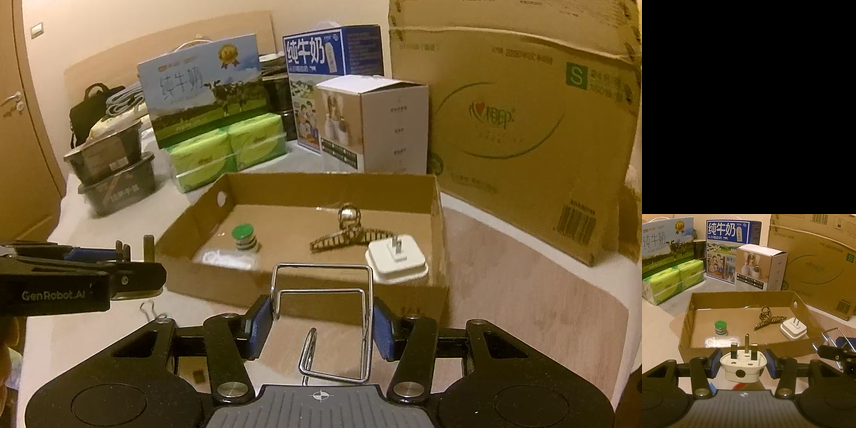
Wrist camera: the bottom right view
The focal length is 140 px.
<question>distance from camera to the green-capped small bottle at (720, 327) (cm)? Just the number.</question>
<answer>33.6</answer>
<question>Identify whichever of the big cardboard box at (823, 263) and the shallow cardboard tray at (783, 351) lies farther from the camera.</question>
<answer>big cardboard box</answer>
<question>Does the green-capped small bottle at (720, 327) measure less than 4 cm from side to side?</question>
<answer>Yes</answer>
